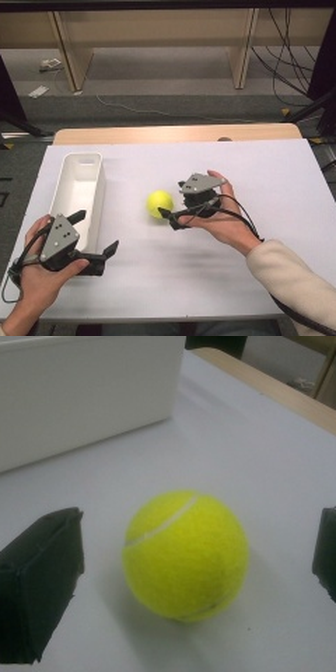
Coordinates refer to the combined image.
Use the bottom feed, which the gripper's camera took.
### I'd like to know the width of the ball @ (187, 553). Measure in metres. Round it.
Approx. 0.06 metres.

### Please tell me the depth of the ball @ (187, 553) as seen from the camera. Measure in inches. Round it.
Approx. 5 inches.

